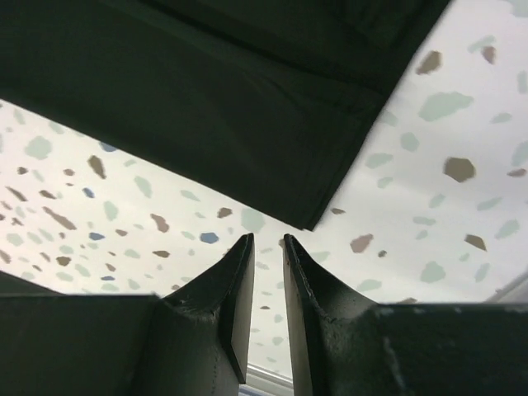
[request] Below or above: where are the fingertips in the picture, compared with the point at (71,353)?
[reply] above
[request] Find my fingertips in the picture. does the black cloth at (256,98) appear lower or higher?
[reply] higher
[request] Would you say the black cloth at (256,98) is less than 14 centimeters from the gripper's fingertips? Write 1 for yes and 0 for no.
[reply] 1
